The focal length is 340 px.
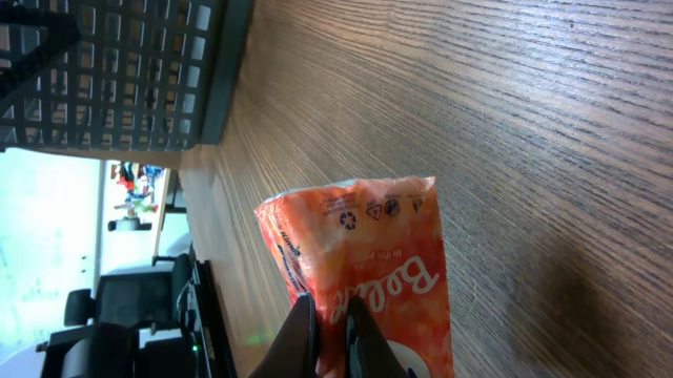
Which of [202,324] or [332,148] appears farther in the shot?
[202,324]

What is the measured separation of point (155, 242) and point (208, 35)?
76.89 inches

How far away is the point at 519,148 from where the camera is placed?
126mm

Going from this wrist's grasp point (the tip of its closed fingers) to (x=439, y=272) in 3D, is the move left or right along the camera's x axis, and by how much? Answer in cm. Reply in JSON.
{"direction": "right", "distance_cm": 3.1}

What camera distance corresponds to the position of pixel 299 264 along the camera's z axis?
0.087 metres

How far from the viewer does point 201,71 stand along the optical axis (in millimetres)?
437

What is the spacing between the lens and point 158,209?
195.6cm

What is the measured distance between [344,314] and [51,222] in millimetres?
2812

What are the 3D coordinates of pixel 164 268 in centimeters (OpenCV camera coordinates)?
(-126.6, 60.4, 254.7)

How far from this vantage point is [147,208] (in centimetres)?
198.4

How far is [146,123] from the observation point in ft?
1.437

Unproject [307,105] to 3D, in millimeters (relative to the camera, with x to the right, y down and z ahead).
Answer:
(-21, -66, 273)

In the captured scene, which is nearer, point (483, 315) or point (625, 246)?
point (625, 246)

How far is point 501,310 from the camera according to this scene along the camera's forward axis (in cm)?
12.7

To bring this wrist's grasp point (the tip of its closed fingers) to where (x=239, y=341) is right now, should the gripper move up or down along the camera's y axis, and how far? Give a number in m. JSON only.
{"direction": "down", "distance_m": 0.134}

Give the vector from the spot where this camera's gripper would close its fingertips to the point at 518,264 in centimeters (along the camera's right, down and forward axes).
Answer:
(6.7, -0.7, 2.8)

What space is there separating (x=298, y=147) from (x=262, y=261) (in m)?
0.123

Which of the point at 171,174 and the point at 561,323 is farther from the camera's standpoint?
the point at 171,174

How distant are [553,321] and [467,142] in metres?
0.074

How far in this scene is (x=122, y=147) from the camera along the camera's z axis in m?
0.443

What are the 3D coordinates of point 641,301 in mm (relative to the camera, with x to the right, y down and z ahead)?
(86, 32, 94)

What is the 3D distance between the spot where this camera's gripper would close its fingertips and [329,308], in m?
0.012

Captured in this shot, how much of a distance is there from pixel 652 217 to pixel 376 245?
0.077m

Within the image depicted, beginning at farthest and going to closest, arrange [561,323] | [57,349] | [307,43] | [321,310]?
[57,349]
[307,43]
[561,323]
[321,310]

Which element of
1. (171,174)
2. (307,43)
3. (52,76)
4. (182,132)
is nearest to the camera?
(307,43)

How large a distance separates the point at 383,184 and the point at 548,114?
2.75 inches

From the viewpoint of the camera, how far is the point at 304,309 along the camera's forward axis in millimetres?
82
